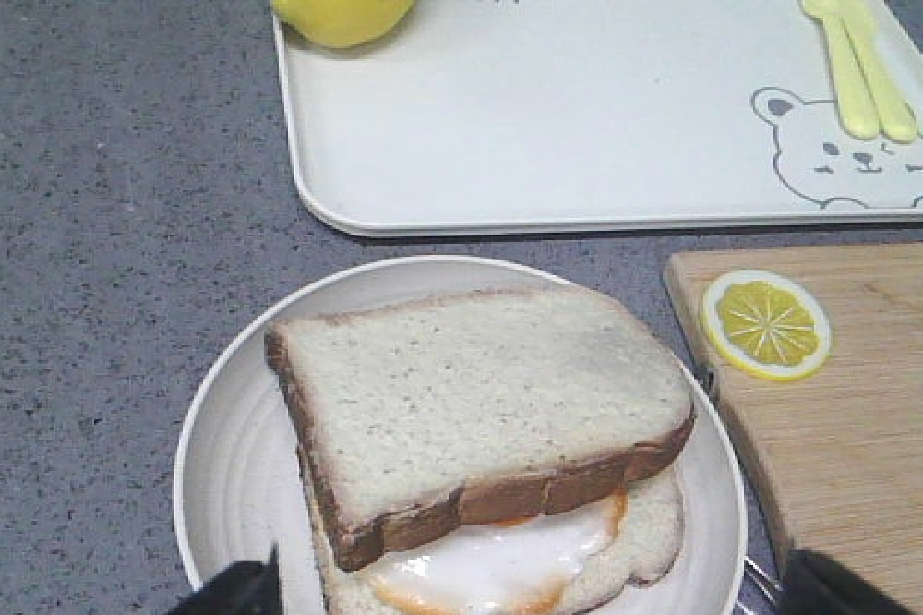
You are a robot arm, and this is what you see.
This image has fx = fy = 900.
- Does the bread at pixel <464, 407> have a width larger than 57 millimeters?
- Yes.
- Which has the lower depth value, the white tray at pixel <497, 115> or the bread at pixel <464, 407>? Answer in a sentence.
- Of the white tray at pixel <497, 115> and the bread at pixel <464, 407>, the lower depth value goes to the bread.
